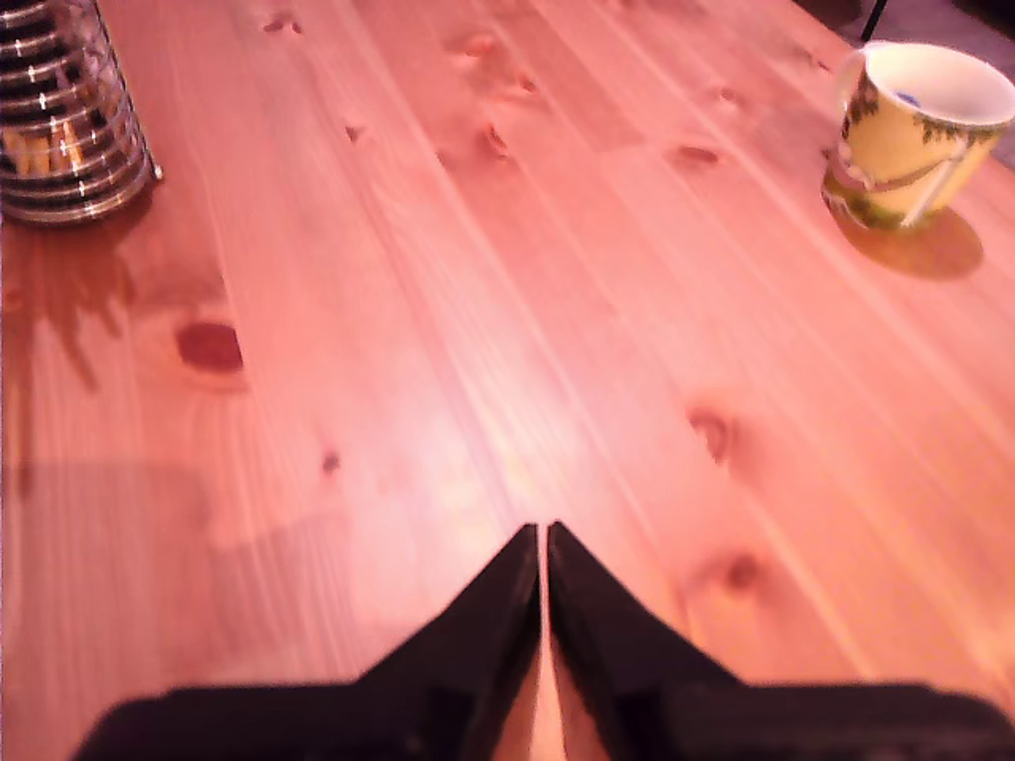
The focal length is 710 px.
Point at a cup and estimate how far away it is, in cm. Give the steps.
Pixel: (914, 143)
Edge pixels: (909, 228), (932, 47)
Size in pixels = √((932 - 909)² + (228 - 47)²) = 182 px
Actual size ≈ 10.3 cm
Distance from the camera = focal length × actual size / size in pixels = 710 × 10.3 / 182 = 40.2 cm
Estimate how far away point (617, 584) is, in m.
0.100
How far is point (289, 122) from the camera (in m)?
0.460
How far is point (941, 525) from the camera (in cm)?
31.1
